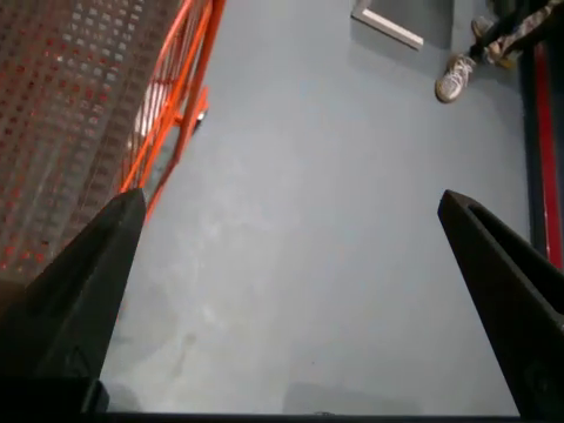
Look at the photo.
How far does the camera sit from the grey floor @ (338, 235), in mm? 1199 mm
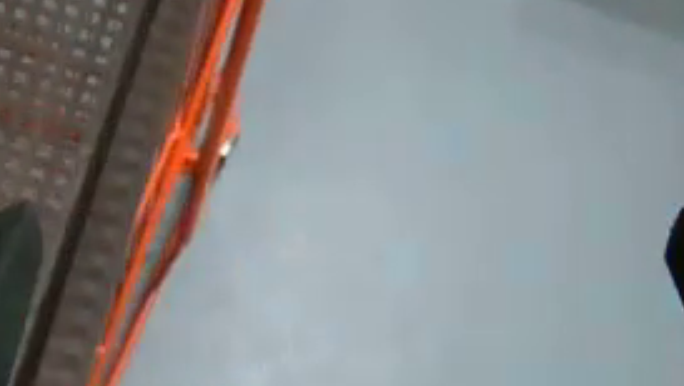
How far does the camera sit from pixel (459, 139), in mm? 1339 mm
